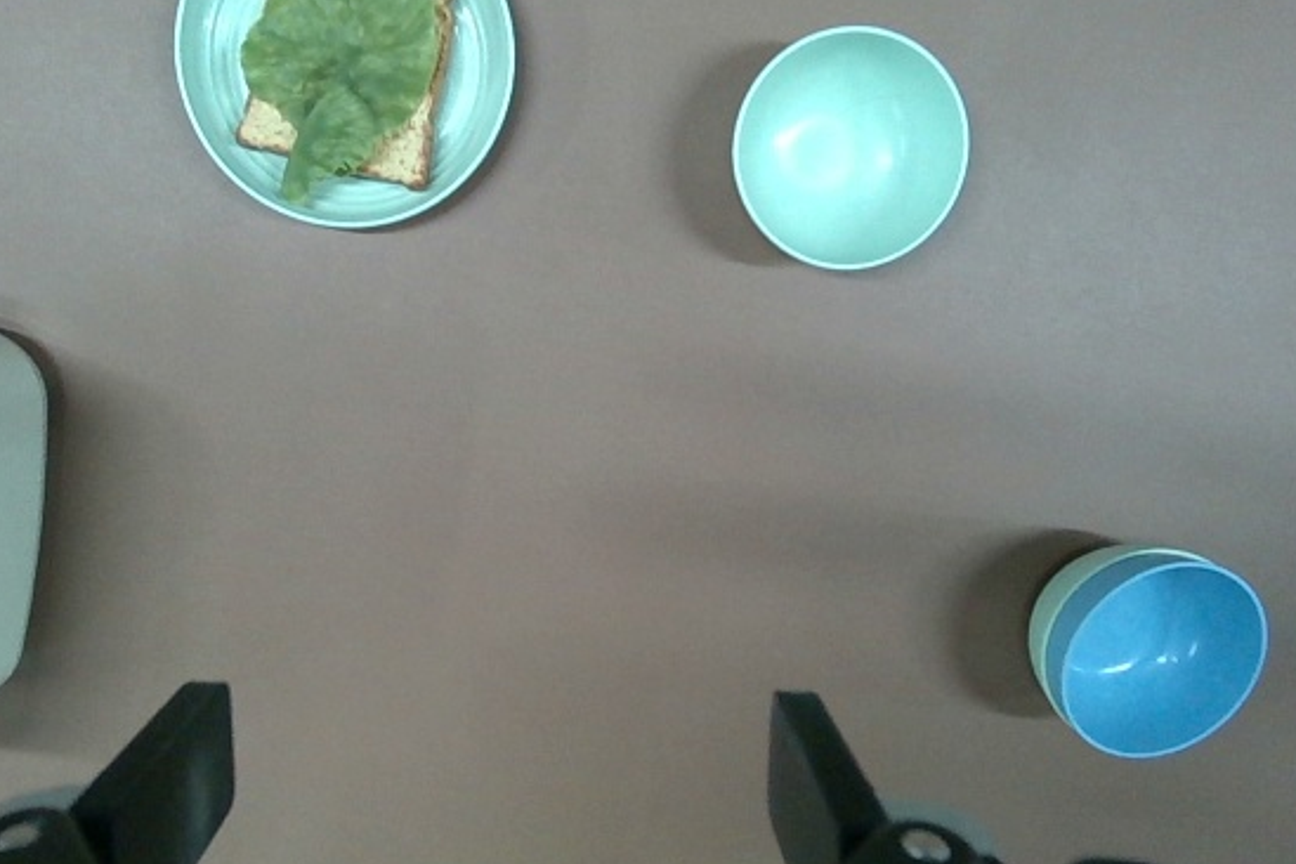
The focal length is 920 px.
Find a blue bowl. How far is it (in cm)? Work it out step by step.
Pixel: (1148, 638)
Endpoints: (1149, 548), (1149, 756)
Span in the image = 756 − 548 = 208 px
Physical span ≈ 13.4 cm
Distance from the camera = focal length × physical span / span in the image = 920 × 13.4 / 208 = 59.3 cm
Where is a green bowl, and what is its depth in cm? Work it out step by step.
Pixel: (848, 149)
Endpoints: (851, 27), (851, 267)
Span in the image = 267 − 27 = 240 px
Physical span ≈ 13.5 cm
Distance from the camera = focal length × physical span / span in the image = 920 × 13.5 / 240 = 51.8 cm
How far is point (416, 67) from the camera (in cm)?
52.8
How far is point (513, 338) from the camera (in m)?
0.587
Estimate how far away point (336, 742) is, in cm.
63.3
